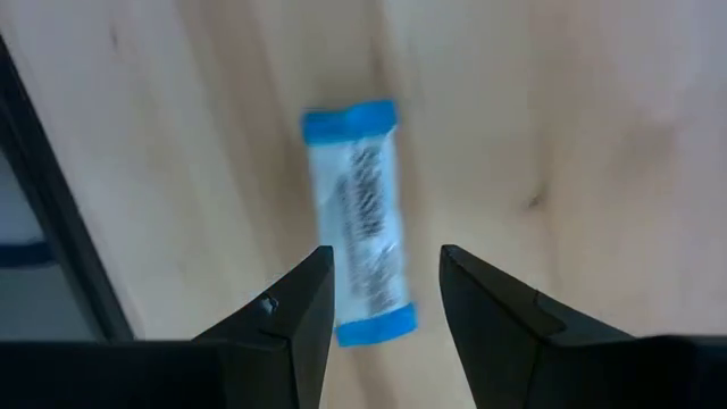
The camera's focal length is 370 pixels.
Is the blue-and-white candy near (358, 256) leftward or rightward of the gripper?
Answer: left
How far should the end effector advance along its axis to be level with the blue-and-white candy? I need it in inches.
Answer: about 0.9 inches
